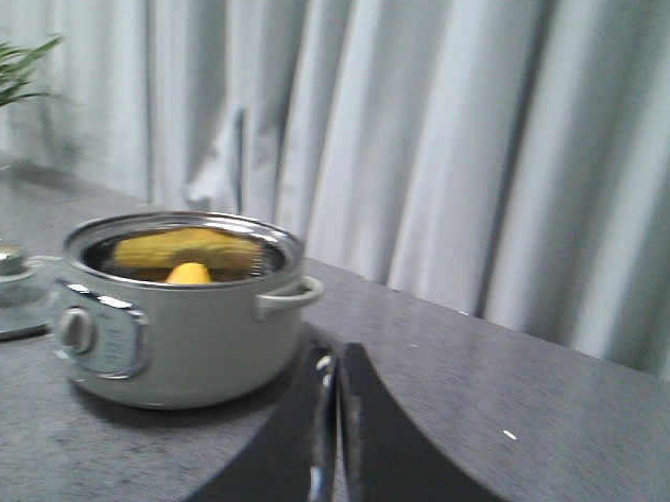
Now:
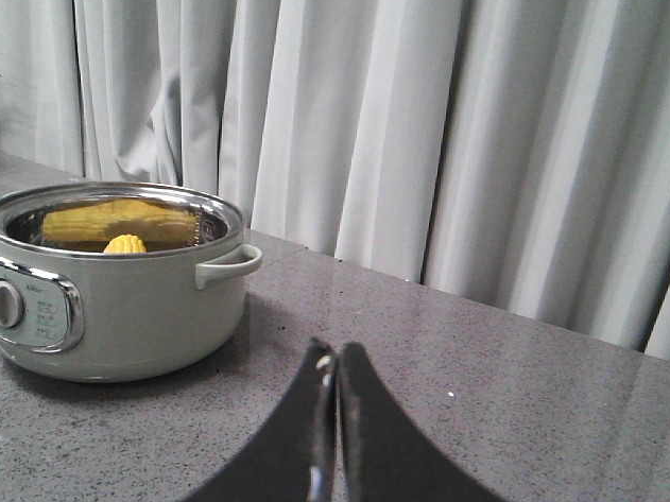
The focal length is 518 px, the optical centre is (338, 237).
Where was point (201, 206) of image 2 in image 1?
[263, 236]
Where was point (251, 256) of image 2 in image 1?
[310, 287]
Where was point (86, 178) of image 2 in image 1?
[153, 206]
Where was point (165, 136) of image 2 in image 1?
[228, 164]
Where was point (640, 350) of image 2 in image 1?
out of view
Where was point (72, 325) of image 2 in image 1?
[139, 352]
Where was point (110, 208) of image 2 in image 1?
[178, 236]
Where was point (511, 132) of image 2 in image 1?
[576, 163]
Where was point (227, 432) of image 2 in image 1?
hidden
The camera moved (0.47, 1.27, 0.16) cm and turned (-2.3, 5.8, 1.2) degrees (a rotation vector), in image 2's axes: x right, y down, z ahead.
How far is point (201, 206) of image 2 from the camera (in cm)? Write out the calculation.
Match in image 1: (263, 236)
Lens distortion: small
Corrected for the turn = (263, 236) rotated by (2.3, -5.8, -1.2) degrees = (208, 217)
Shift in y = 217 − 206 = 11 px
Pixels from centre = 217 − 237 = -20 px
Depth = (focal length × move down − pixels from centre × move ahead) ÷ shift = (518 × 1.27 − (-20) × 0.16) ÷ 11 = (657.86 − (-3.2)) ÷ 11 = 661.06 ÷ 11 = 60.1 cm
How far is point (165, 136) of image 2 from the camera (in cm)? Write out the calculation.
Match in image 1: (228, 164)
Lens distortion: small
Corrected for the turn = (228, 164) rotated by (2.3, -5.8, -1.2) degrees = (169, 143)
Shift in y = 143 − 136 = 7 px, too small to triangulate
Depth by eye ≈ 101.8 cm
